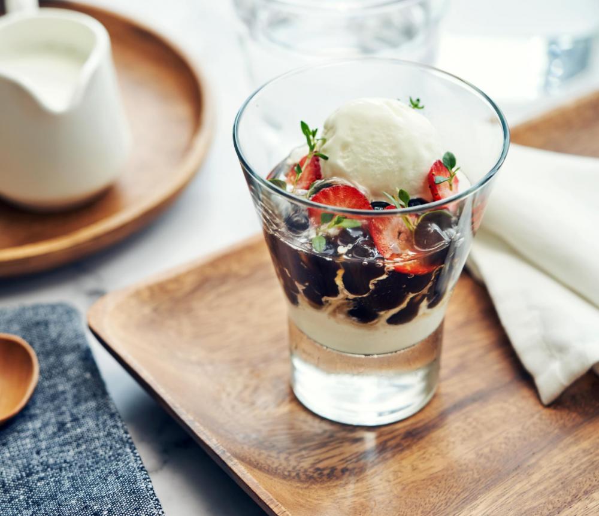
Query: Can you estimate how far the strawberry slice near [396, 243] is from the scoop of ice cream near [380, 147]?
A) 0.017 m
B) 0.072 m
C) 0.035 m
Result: C
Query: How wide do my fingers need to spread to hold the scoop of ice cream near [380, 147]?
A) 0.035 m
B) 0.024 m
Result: A
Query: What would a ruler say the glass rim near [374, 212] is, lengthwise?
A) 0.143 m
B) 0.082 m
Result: B
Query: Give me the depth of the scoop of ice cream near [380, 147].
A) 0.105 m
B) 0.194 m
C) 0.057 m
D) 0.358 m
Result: D
